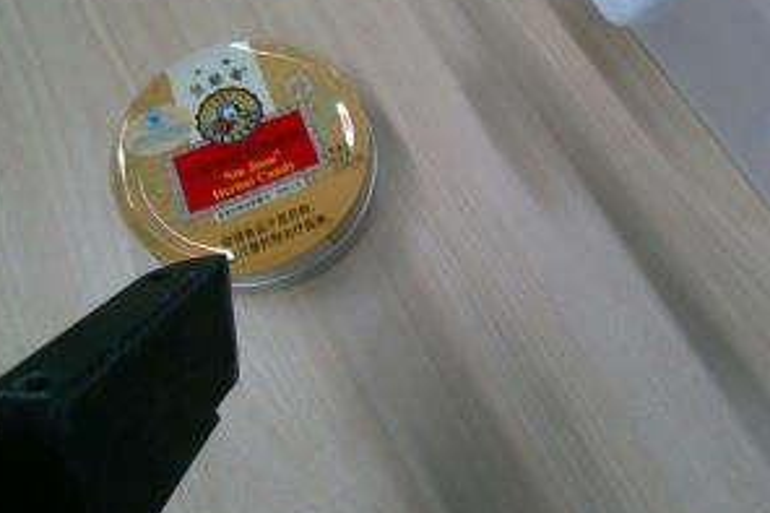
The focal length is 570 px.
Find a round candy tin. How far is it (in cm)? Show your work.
Pixel: (245, 160)
Endpoints: (123, 120), (368, 199)
Span in pixels = sqrt((368 - 123)**2 + (199 - 120)**2) = 257 px
Real span ~ 7.2 cm
Depth = focal length * real span / span in pixels = 570 * 7.2 / 257 = 16.0 cm
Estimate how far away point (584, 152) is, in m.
0.177
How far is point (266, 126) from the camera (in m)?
0.156
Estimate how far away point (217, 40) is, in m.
0.190
